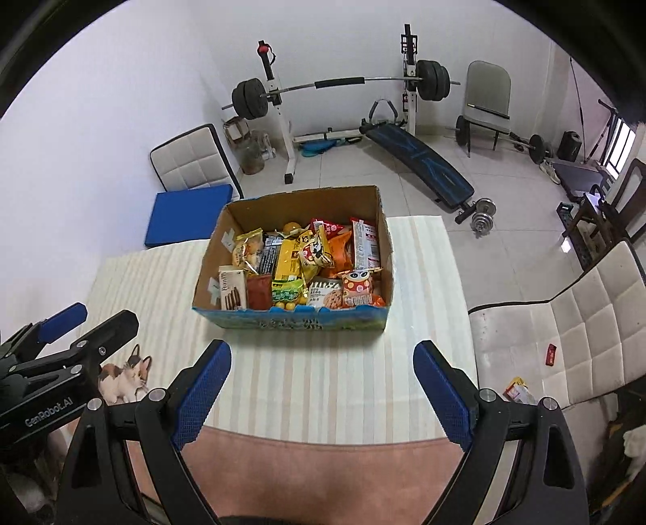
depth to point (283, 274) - 47.2 centimeters
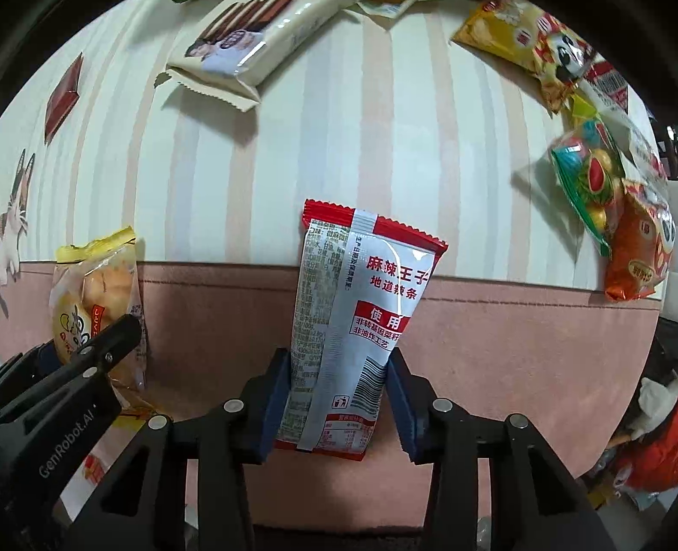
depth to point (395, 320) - 10.0 centimeters
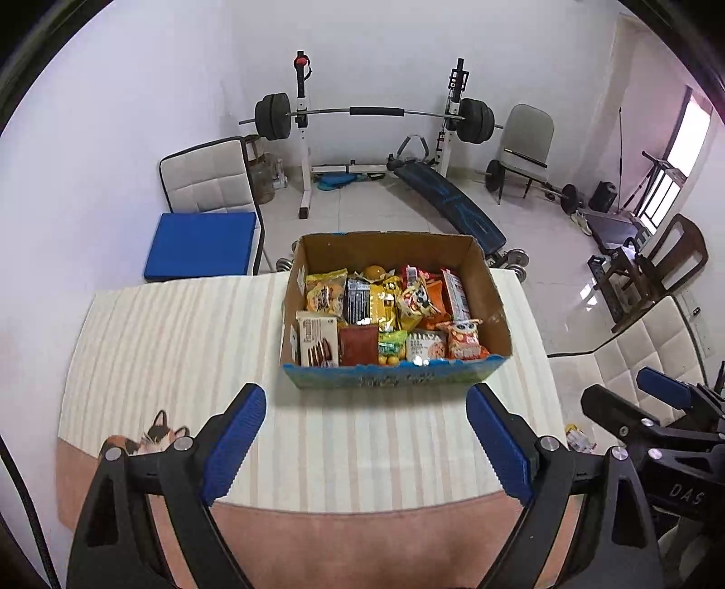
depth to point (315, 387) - 43.2 centimeters
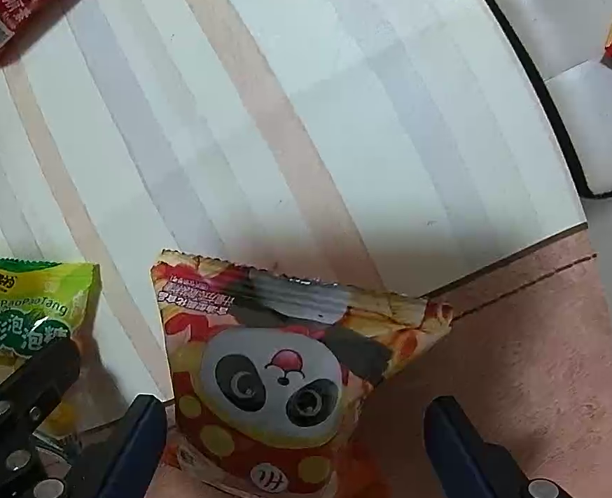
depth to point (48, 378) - 11.1 centimeters
